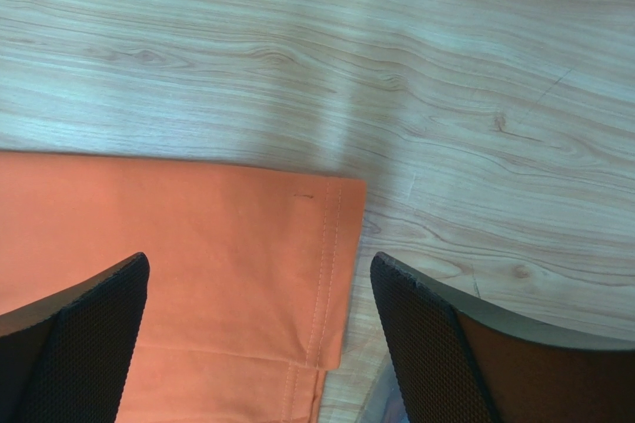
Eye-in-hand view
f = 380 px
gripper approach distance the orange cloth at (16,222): 5.5 cm
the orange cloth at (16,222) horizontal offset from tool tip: left: 14.7 cm
